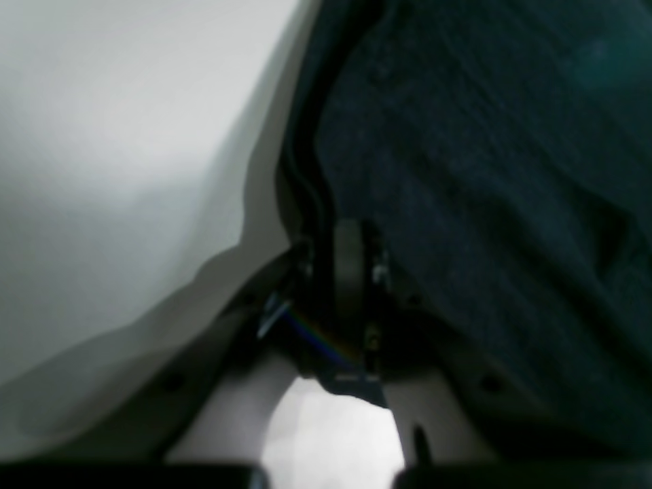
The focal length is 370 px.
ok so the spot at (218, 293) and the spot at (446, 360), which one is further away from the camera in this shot spot at (218, 293)
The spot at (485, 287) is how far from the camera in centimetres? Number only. 15.1
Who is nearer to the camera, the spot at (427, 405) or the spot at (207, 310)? spot at (427, 405)
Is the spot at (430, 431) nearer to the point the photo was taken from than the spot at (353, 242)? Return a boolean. true
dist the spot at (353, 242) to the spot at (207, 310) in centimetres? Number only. 5.2
